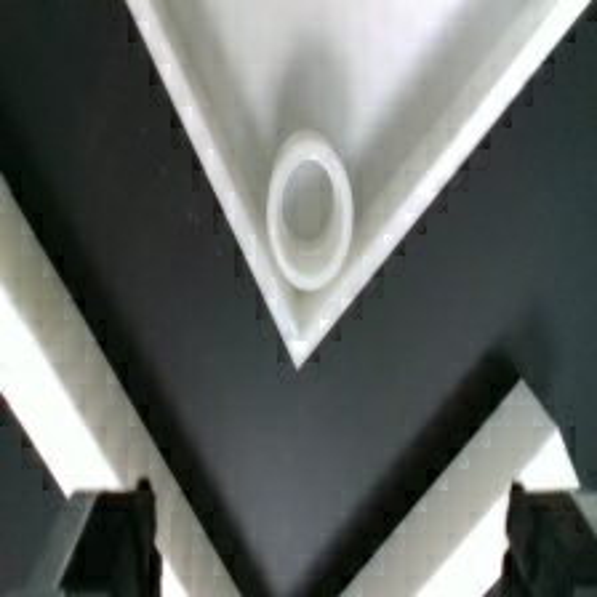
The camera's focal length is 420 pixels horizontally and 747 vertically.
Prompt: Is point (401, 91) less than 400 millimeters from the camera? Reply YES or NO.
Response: YES.

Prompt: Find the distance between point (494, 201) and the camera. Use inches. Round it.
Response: 7

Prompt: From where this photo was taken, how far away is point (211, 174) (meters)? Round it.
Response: 0.15

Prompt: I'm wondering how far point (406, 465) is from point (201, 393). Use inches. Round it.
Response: 4

